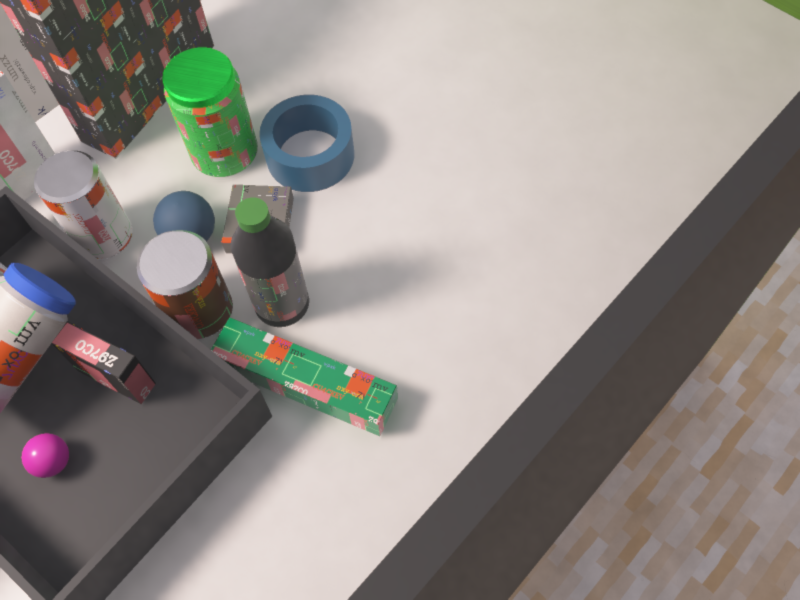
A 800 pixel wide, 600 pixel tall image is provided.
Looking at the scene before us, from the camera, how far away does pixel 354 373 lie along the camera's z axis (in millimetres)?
844

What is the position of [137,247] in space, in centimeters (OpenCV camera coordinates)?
(-30.0, -6.0, 96.3)

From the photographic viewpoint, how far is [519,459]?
37.0cm

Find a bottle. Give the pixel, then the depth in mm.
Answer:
(269, 265), 798 mm

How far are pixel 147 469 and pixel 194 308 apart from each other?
0.547 feet

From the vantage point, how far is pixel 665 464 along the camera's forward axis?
1720mm

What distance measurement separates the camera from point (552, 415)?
0.379 m

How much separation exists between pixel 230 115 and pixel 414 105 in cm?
24.3

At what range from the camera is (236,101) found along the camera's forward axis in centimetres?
91.6

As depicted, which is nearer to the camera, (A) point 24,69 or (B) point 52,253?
(B) point 52,253

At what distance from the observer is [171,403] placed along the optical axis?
0.871 m

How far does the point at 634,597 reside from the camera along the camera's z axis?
5.263ft

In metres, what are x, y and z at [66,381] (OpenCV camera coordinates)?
(-0.350, 0.086, 0.886)

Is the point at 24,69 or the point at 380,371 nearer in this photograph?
the point at 380,371

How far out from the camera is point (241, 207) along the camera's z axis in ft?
2.515

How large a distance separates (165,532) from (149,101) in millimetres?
521

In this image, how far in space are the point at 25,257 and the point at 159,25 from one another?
30.9cm

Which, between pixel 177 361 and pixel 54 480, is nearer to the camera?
pixel 54 480

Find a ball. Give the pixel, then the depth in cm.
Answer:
(184, 214), 90.6 cm
